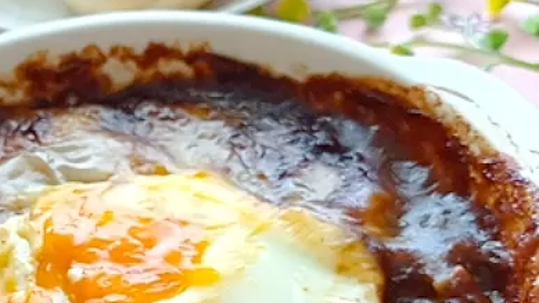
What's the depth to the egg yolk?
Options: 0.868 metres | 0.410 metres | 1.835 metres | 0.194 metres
0.410 metres
